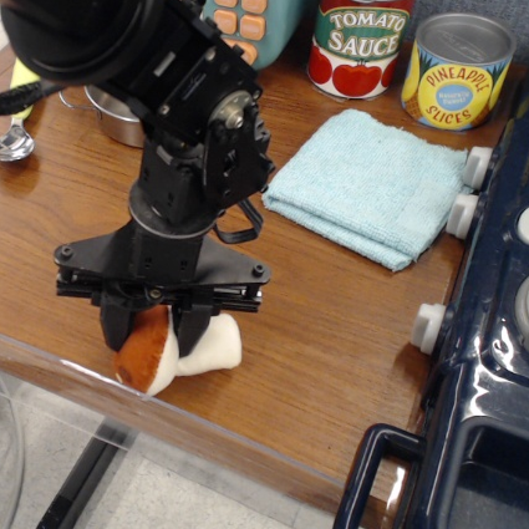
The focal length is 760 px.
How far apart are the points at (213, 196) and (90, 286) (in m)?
0.099
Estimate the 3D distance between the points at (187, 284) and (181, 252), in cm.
2.5
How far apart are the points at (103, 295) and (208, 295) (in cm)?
5.0
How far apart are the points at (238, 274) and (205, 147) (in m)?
0.105
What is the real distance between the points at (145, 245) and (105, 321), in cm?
6.0
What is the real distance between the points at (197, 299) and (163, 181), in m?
0.083
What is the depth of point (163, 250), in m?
0.333
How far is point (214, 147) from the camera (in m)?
0.269
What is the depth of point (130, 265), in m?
0.354
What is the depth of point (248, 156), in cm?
29.0
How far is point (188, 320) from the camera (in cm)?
37.0
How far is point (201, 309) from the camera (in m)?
0.364
